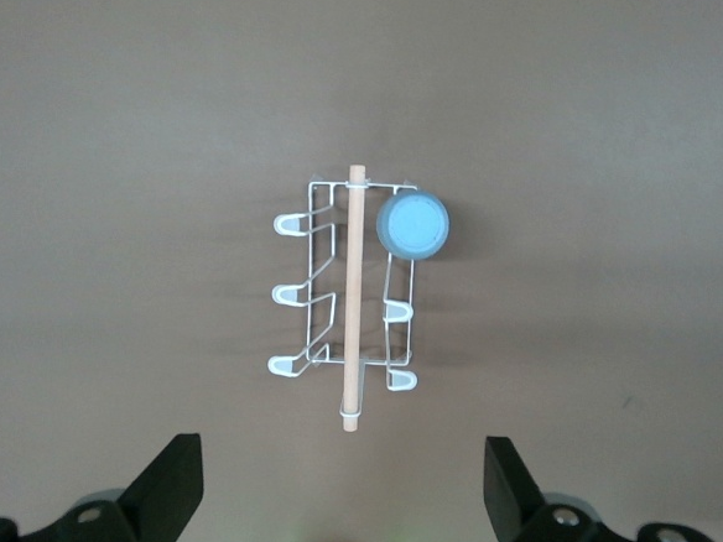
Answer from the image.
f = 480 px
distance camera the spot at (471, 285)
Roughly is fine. 61 centimeters
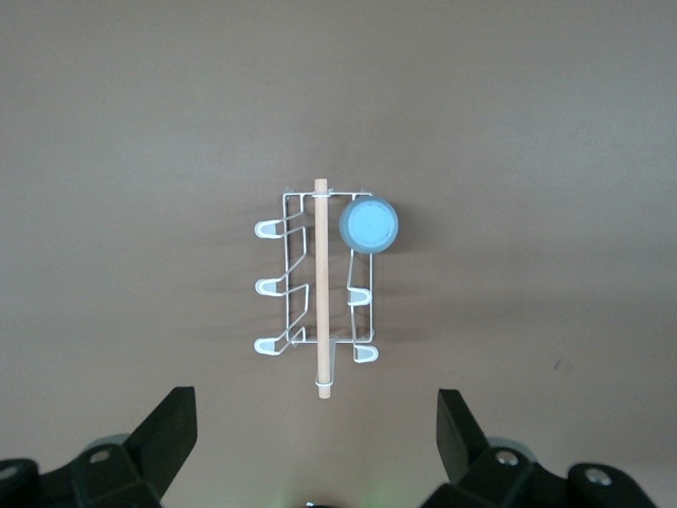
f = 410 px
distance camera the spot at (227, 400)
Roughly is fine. 67 centimeters
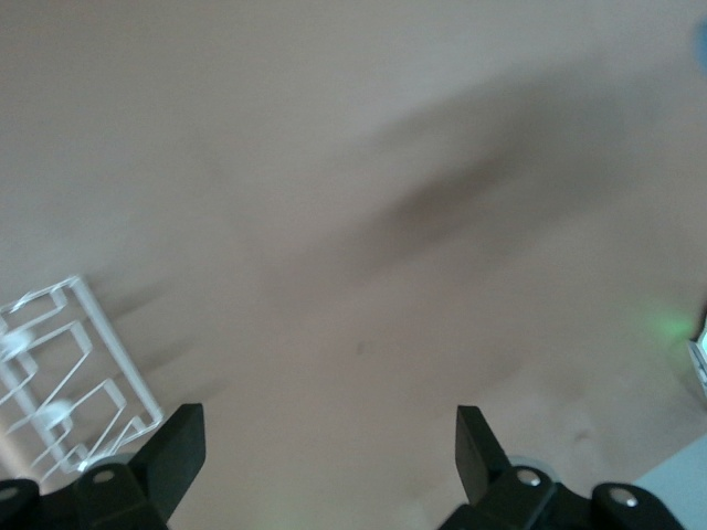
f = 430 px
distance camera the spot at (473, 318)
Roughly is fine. 70 centimeters
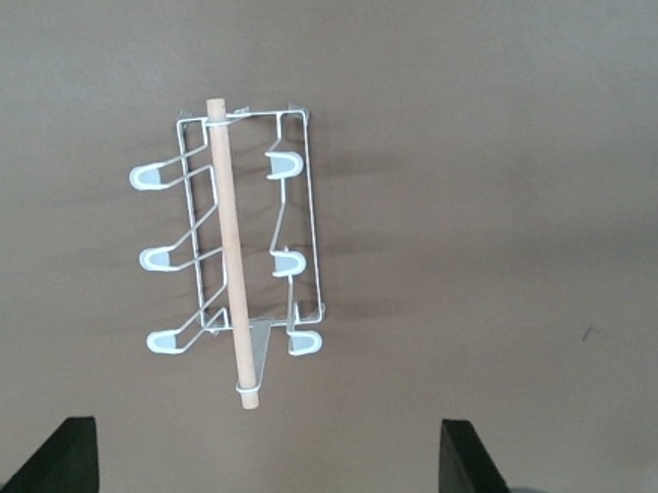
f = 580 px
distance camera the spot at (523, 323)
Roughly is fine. 66 centimeters
